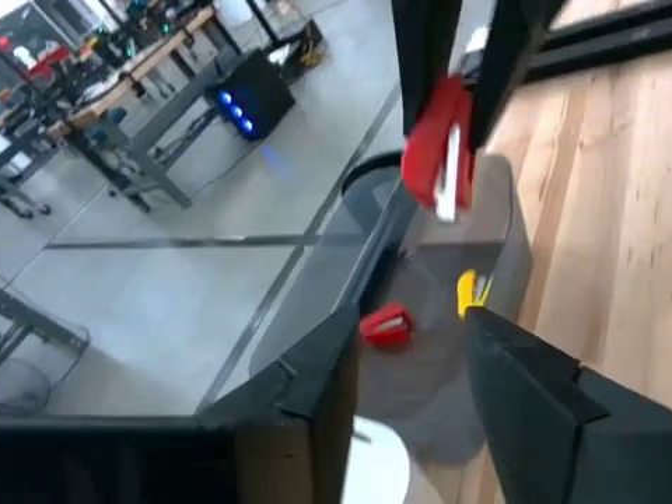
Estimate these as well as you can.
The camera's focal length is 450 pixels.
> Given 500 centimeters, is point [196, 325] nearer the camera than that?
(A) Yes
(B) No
(A)
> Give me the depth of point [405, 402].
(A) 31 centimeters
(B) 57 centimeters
(A)
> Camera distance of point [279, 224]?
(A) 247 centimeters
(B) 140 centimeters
(A)
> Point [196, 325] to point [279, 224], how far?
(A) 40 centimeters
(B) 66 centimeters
(B)
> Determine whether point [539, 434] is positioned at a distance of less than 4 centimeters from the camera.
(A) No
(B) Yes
(A)
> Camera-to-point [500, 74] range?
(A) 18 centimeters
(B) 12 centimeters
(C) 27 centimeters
(B)
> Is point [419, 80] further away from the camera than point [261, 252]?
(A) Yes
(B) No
(B)
